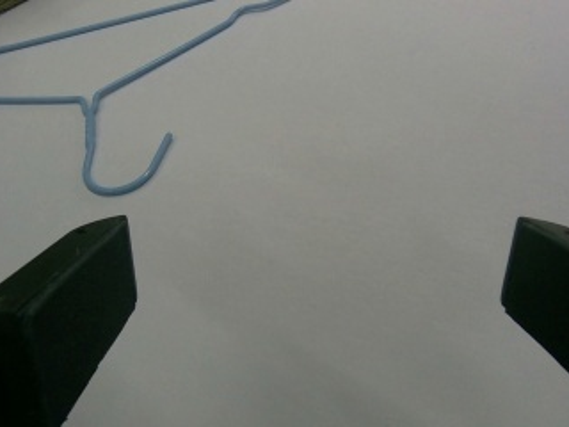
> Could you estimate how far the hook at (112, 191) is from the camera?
9.2 inches
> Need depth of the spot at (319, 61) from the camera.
11.4 inches
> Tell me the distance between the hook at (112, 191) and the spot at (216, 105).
3.6 inches
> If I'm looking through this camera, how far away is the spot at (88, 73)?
11.9 inches
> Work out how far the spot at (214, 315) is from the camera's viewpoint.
7.4 inches
